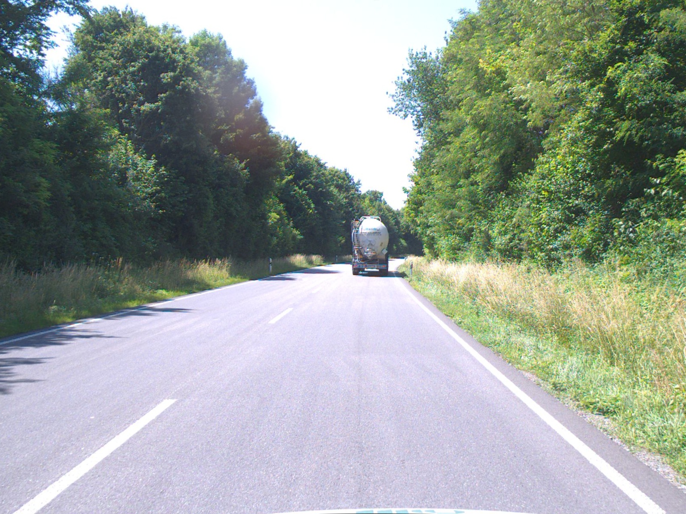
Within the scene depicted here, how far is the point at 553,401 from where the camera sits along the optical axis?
23.9 feet

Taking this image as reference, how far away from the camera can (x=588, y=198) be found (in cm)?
1970

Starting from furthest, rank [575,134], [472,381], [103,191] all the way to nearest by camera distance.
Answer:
[103,191]
[575,134]
[472,381]

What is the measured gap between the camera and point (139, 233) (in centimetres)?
3556

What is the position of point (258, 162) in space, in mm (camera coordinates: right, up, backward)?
(-6309, 6772, -52263)

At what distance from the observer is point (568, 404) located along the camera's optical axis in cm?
720

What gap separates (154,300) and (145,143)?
70.8 feet

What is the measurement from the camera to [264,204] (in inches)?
2304

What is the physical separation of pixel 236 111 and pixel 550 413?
49100 mm

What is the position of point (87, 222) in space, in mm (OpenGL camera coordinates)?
(-10842, 1416, -29945)

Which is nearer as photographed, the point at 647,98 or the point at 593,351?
the point at 593,351

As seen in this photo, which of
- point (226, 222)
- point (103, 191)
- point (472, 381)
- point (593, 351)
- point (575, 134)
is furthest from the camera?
point (226, 222)

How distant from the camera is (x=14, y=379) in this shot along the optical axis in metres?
8.32

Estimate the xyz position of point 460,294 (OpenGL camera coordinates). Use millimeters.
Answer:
(3530, -1087, -20614)

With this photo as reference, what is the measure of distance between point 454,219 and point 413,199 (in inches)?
824

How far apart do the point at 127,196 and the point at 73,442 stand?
25.7 m

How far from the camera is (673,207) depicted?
572 inches

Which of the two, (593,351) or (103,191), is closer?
(593,351)

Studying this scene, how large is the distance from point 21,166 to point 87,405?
20.6 meters

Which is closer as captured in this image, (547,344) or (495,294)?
(547,344)

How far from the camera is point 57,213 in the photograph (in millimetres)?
27681

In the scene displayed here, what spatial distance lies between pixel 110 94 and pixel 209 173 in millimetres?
7169

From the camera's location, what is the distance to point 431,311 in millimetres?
18605
